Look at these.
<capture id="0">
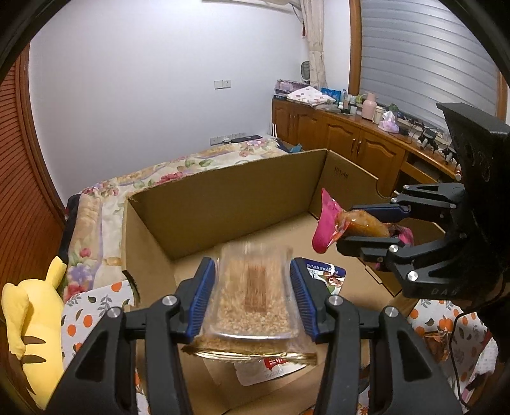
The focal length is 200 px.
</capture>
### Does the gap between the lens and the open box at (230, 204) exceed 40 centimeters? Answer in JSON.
{"value": false}

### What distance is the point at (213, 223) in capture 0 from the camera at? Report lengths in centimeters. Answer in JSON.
{"value_cm": 27.3}

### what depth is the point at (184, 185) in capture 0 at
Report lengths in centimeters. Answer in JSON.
{"value_cm": 22.3}

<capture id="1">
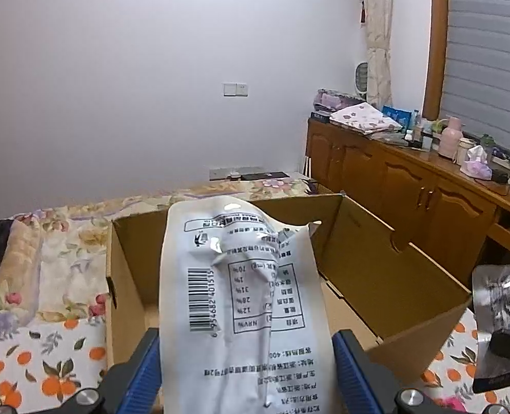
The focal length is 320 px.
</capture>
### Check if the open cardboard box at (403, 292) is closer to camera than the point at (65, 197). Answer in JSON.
{"value": true}

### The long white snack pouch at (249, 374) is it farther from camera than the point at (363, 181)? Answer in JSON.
{"value": false}

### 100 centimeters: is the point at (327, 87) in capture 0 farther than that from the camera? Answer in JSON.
{"value": true}

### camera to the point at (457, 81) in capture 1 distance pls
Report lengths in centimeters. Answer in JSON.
{"value_cm": 156.5}

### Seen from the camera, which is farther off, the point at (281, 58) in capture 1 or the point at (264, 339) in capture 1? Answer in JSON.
{"value": "point at (281, 58) in capture 1"}

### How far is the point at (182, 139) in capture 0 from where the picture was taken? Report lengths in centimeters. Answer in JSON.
{"value_cm": 177.8}

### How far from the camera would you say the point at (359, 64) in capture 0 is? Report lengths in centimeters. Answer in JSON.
{"value_cm": 126.1}

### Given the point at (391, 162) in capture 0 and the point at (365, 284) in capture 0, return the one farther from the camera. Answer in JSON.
{"value": "point at (391, 162) in capture 0"}

